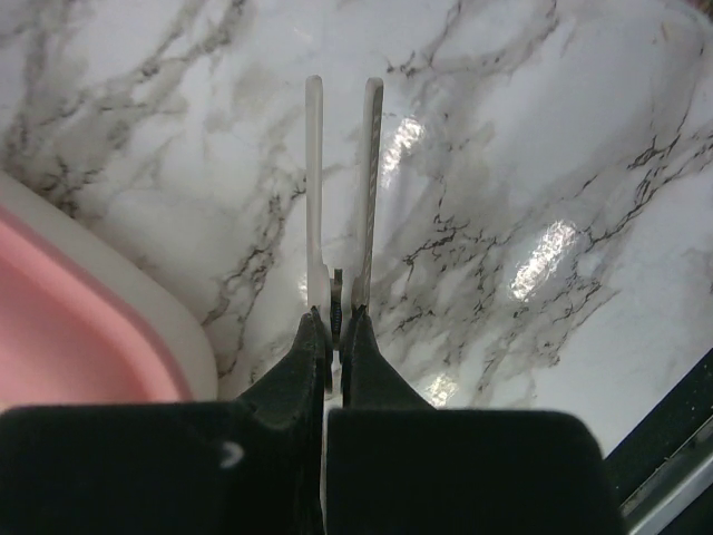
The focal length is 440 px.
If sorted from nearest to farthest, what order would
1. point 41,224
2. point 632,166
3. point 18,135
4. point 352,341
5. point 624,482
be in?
point 352,341 → point 41,224 → point 632,166 → point 624,482 → point 18,135

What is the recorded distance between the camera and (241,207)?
0.23 m

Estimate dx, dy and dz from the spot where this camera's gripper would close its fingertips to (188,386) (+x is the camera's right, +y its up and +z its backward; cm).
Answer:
(-5.8, -2.4, -1.4)

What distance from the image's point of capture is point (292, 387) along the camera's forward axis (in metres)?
0.09

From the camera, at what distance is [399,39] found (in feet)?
0.67

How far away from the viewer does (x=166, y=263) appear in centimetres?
23.9

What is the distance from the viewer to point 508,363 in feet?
0.71

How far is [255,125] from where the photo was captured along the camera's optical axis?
221 mm

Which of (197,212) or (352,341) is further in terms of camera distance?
(197,212)

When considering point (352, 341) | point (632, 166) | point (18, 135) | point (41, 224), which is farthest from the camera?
point (18, 135)

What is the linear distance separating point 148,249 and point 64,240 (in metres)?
0.06

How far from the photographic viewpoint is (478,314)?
21.7 cm

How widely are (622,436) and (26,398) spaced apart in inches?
9.93

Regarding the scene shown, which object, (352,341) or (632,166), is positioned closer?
(352,341)

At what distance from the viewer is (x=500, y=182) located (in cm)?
20.7

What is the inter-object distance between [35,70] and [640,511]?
0.40 m

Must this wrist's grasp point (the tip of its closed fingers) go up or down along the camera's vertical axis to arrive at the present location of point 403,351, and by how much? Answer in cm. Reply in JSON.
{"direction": "down", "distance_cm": 2.2}

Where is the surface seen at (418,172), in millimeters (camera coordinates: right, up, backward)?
(28, 47, -212)

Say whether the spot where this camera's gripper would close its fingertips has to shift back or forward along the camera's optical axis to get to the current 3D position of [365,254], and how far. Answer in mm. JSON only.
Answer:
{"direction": "forward", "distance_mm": 70}

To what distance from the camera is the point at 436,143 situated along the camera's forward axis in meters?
0.21

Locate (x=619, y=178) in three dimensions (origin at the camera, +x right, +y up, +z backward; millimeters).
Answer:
(119, 42, -199)

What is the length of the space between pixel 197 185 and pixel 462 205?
0.14m

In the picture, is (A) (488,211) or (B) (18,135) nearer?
(A) (488,211)

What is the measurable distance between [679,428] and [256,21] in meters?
0.29

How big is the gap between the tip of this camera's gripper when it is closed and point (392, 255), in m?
0.08

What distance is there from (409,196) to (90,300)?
0.14 meters

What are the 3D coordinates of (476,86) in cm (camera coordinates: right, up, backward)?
(5.4, 8.5, -20.3)
